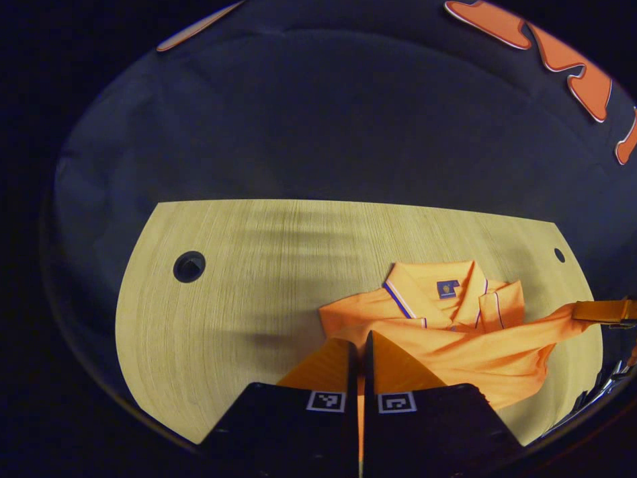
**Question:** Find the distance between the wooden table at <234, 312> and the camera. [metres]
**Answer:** Approx. 0.245 m

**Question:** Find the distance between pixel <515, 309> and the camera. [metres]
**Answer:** Approx. 0.230 m

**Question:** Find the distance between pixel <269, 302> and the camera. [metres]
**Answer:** Approx. 0.258 m

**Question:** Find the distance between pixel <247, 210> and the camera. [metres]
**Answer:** Approx. 0.366 m

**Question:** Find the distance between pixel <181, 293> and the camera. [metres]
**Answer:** Approx. 0.255 m

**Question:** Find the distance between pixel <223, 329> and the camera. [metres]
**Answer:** Approx. 0.229 m

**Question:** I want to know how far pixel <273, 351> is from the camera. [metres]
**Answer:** Approx. 0.217 m

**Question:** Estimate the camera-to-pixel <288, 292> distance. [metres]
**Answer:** Approx. 0.269 m

